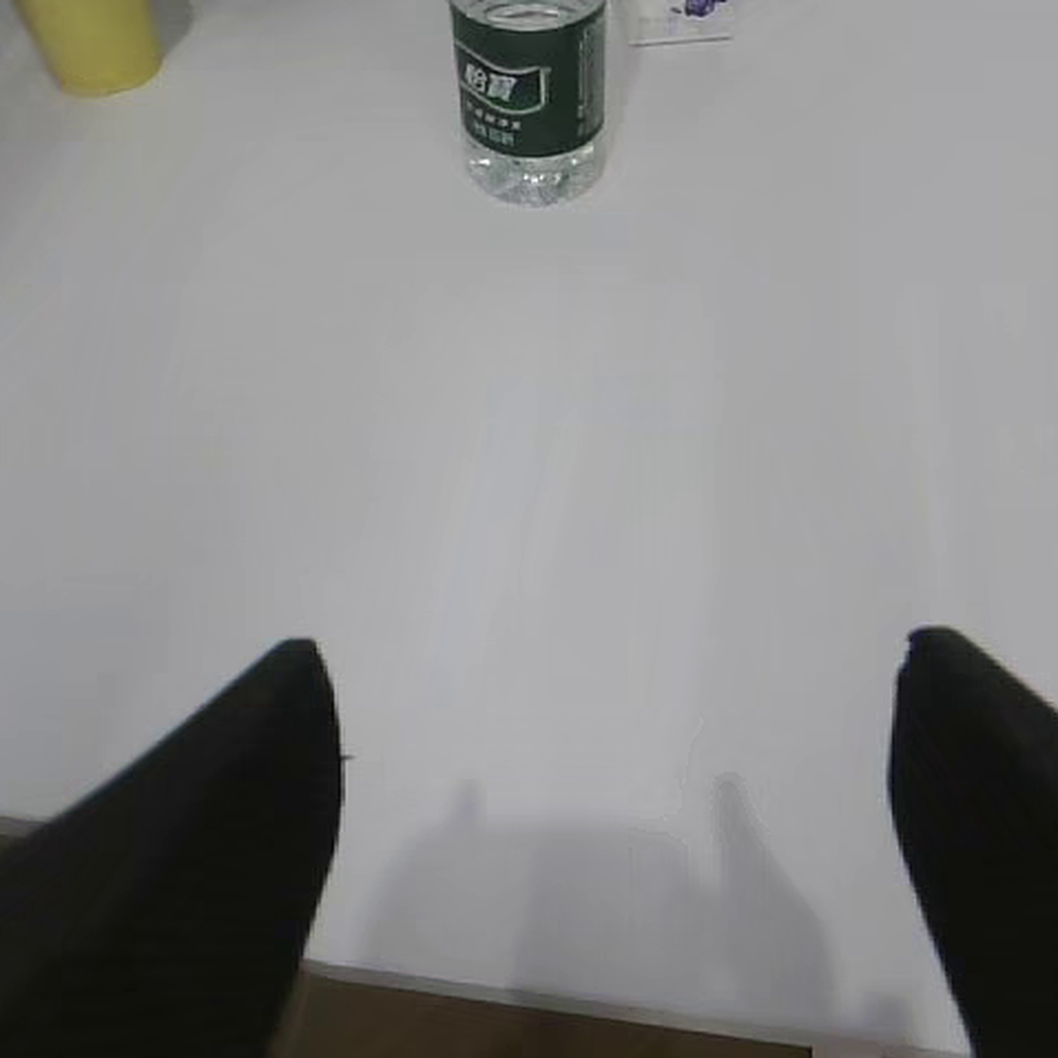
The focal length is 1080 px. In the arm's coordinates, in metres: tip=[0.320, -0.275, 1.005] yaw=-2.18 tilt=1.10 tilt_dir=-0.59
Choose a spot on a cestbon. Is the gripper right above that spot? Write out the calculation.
Cestbon: at (530, 98)
Going straight down, the gripper lands at: (643, 1056)
Gap right in the picture ~ -0.033 m
Gap up in the picture ~ 0.299 m
Picture right, in the arm's axes = (cos(yaw), sin(yaw)) = (cos(-2.18), sin(-2.18)) = (-0.572, -0.820)
Picture up, in the arm's axes = (-sin(yaw), cos(yaw)) = (0.820, -0.572)
Move = gap right * picture right + gap up * picture up = -0.033 * (-0.572, -0.820) + 0.299 * (0.820, -0.572) = (0.264, -0.144) m
Target = tip + move = (0.320, -0.275) + (0.264, -0.144) = (0.584, -0.419) m
Length of the move = sqrt(0.264**2 + (-0.144)**2) = 0.301 m
Lined up (within 0.02 m)? 0.301 >= 0.02, so no
